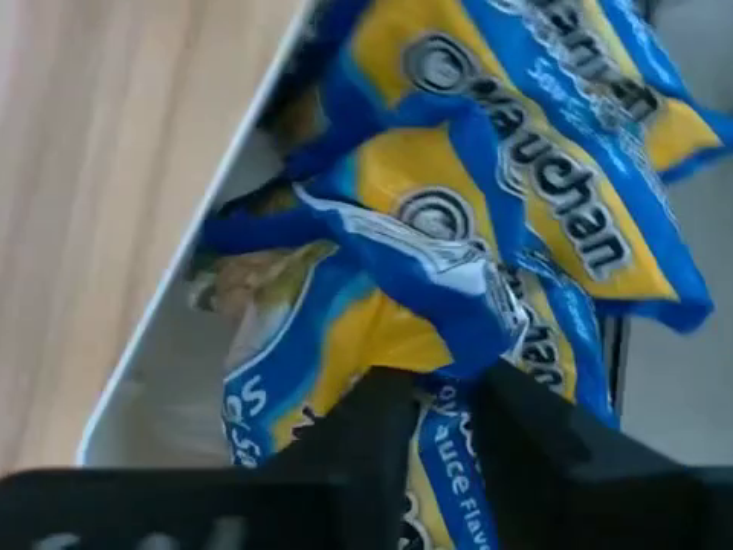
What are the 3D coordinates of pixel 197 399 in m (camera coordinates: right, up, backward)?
(-0.064, -0.047, -0.193)

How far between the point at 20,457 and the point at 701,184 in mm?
1900

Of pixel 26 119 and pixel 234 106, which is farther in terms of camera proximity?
pixel 234 106

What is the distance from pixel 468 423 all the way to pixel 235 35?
0.181 meters

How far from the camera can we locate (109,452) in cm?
18.1

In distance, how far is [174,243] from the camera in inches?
7.58

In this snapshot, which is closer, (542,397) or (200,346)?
(542,397)

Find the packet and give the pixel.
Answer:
(416, 262)

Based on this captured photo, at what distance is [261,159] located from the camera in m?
0.207

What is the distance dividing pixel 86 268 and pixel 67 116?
5.4cm

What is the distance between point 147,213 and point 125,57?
5.8 cm

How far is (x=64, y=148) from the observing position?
18.0 cm

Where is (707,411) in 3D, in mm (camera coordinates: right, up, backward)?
(1125, -451, -1551)

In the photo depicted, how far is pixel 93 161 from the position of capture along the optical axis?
0.183 metres

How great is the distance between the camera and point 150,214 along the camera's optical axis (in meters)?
0.190

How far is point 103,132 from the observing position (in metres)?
0.185

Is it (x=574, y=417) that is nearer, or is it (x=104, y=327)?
(x=574, y=417)

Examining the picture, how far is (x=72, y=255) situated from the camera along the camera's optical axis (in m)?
0.179
